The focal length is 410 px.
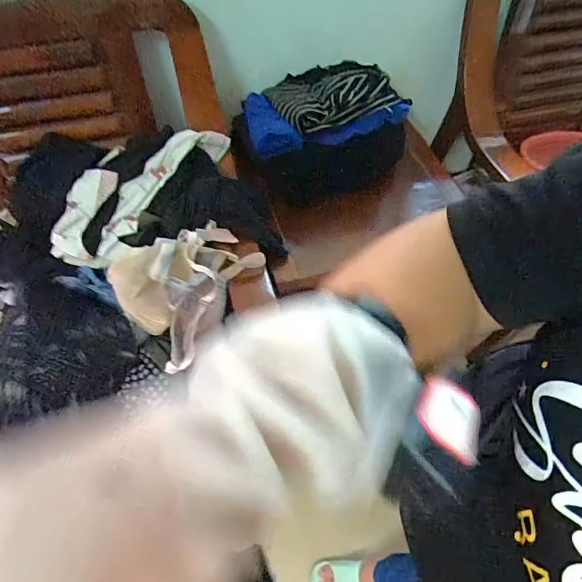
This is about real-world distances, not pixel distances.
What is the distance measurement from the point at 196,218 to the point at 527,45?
99.5 centimetres

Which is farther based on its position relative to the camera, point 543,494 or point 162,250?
point 162,250

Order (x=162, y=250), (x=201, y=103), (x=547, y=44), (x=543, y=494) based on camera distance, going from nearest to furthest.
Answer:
(x=543, y=494), (x=162, y=250), (x=201, y=103), (x=547, y=44)

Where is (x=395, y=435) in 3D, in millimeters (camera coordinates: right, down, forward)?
(40, 56, 159)

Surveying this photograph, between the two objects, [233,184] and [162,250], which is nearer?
[162,250]

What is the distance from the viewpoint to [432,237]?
24.2 cm

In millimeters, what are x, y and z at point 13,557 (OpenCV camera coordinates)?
(-65, 63, 97)

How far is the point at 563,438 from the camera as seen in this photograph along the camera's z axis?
0.655ft

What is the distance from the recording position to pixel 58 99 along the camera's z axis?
29.15 inches

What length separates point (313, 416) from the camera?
5.90 inches

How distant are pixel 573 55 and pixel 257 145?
3.011 ft

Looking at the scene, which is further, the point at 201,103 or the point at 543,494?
the point at 201,103

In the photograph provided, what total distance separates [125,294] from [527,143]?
3.459 ft

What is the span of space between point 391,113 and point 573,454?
31.36 inches

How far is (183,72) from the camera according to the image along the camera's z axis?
81.1 centimetres

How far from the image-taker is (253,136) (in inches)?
33.78

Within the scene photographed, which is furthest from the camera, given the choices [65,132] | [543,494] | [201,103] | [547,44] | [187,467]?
[547,44]

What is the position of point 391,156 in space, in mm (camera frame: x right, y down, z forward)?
(229, -308, 945)

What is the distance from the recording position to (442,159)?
4.857 ft

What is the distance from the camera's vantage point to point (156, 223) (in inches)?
32.42

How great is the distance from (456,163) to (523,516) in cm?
146.8

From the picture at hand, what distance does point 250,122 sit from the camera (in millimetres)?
837

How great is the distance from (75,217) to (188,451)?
783 millimetres
